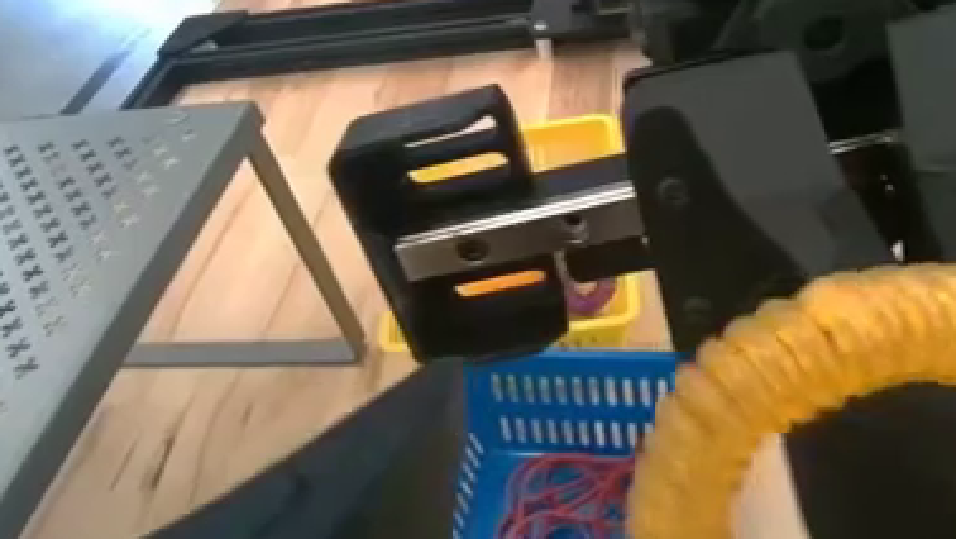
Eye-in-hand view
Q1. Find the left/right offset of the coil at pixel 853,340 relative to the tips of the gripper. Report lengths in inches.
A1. right 0.7 inches

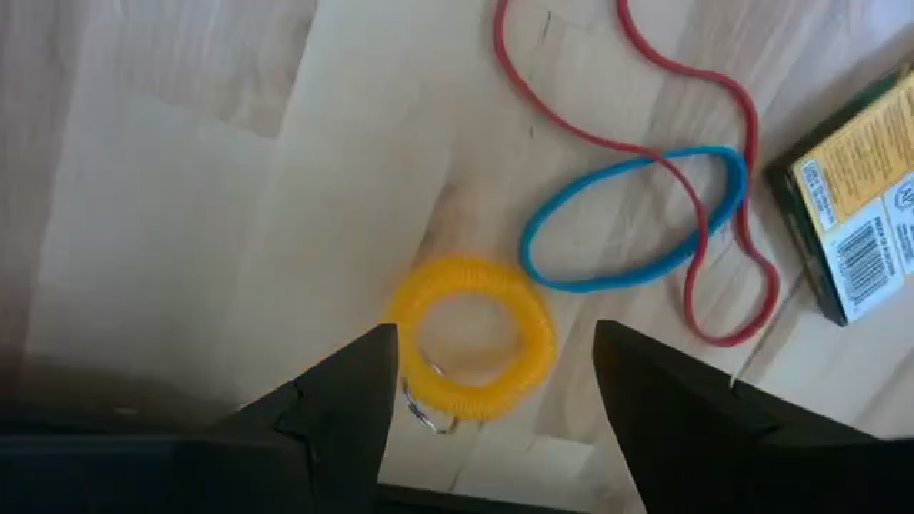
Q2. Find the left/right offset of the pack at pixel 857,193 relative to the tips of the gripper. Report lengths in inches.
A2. right 4.4 inches

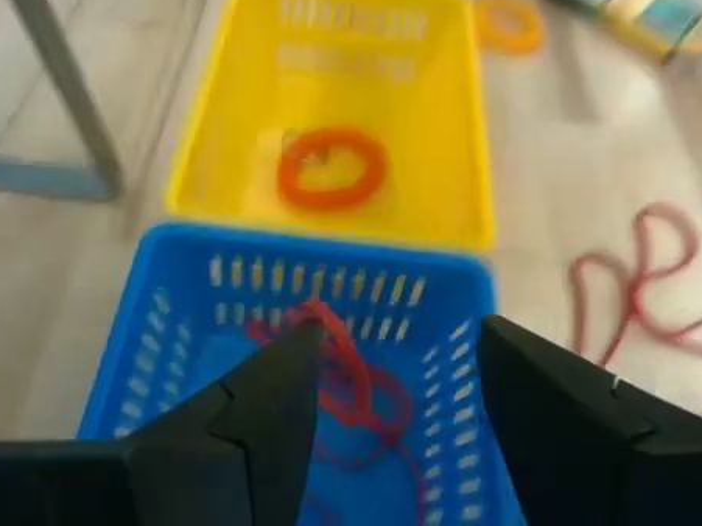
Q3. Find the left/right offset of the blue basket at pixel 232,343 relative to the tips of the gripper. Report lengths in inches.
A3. left 2.4 inches

